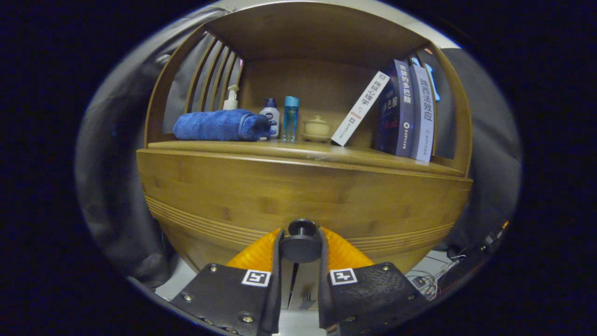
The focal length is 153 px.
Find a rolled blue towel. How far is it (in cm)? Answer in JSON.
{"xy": [222, 125], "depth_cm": 19.8}
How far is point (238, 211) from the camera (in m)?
0.157
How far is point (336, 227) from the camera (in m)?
0.155
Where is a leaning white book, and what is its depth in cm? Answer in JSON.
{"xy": [360, 109], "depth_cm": 28.6}
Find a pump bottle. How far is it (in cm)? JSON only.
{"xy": [231, 98], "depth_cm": 36.0}
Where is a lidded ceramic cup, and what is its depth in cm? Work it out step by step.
Position in the image: (316, 128)
Opposite edges: (303, 128), (329, 128)
Apparent size = 329 - 303 = 26 px
Actual size ≈ 6.5 cm
Depth = focal length × actual size / apparent size = 153 × 6.5 / 26 = 38.2 cm
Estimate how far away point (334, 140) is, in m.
0.319
